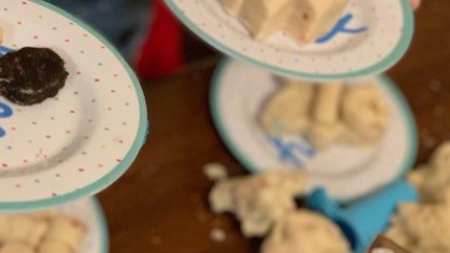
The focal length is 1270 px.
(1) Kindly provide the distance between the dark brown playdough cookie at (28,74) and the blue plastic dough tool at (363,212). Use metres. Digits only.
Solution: 0.311
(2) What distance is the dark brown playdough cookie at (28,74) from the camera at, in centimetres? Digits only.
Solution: 69.0
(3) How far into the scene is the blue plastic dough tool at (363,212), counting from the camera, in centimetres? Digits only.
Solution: 89.5
